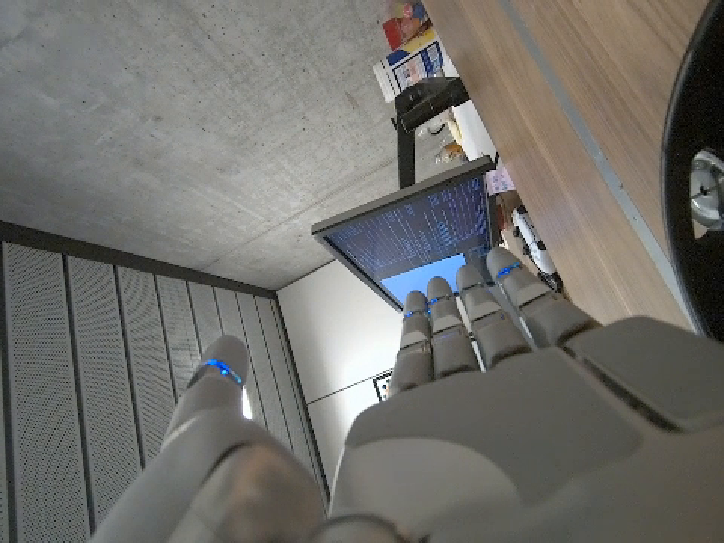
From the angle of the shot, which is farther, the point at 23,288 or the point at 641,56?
the point at 23,288

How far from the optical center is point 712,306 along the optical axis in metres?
0.158

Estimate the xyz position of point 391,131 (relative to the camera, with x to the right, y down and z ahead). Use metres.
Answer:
(0.140, -0.590, 1.568)

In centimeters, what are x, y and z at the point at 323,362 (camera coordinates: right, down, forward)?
(-27.5, 61.3, 242.2)

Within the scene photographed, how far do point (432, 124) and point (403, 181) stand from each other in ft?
1.922

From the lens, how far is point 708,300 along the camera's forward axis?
15.8 centimetres

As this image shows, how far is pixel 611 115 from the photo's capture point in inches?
9.38

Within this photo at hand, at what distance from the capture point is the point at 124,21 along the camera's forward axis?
2.979 feet

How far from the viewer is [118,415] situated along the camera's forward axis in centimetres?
135.6

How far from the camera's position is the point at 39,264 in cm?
136.1

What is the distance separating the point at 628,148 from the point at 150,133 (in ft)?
4.516

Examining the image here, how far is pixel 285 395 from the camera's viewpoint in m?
2.273

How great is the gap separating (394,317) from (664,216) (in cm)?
218.4

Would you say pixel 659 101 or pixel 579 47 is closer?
pixel 659 101

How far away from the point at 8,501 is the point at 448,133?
2063mm

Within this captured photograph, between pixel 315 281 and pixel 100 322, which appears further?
pixel 315 281

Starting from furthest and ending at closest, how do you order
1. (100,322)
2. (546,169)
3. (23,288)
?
(100,322) → (23,288) → (546,169)

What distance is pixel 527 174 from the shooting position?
46.5 cm

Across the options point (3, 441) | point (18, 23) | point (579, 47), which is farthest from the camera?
point (3, 441)

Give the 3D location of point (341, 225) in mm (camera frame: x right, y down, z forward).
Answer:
(-39, -84, 678)

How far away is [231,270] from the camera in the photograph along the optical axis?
2.199 metres

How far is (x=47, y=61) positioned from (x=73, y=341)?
910 millimetres

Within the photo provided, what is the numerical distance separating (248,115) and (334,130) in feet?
1.154
